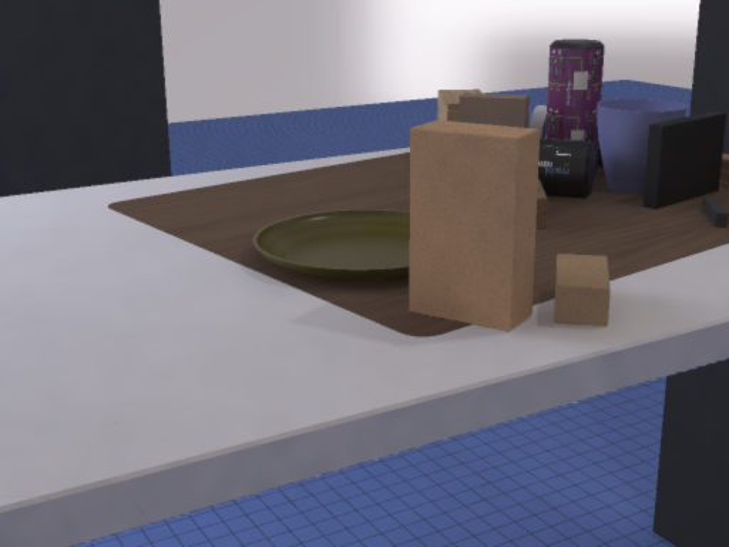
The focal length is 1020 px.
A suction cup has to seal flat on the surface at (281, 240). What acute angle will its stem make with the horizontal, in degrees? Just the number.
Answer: 64
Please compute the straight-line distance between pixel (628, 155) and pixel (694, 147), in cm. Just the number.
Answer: 5.8
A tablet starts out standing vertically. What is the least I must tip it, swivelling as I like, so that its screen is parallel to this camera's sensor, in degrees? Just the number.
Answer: 18
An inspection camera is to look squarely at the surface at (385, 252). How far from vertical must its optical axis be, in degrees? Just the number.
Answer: 0
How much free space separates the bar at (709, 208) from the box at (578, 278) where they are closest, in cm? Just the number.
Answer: 20.5
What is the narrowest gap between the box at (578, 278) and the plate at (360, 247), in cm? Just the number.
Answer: 7.2
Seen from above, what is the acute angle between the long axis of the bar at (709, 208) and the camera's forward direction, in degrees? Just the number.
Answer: 8
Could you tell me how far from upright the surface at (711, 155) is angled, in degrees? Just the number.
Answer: 0
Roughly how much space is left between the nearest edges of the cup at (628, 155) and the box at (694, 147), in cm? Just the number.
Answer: 0.8
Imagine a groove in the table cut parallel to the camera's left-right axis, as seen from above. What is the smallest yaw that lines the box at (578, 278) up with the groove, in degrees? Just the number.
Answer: 79
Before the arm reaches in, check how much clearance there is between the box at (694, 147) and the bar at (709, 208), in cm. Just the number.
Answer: 2.7
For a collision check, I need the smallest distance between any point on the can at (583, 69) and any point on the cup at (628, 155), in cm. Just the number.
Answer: 1.3
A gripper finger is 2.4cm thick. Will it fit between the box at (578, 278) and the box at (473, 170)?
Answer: No.
